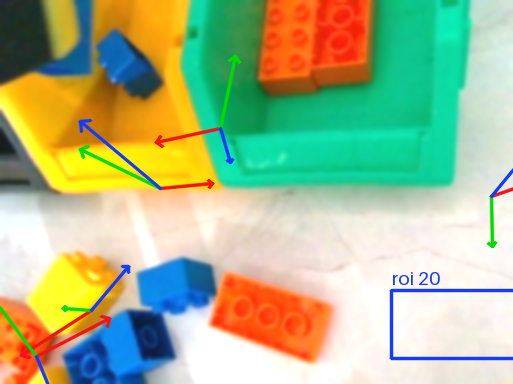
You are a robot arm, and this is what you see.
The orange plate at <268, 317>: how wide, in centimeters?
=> 3.1
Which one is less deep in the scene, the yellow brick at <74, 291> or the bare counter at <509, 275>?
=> bare counter
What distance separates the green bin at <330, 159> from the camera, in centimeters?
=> 21.2
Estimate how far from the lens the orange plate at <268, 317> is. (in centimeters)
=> 24.0
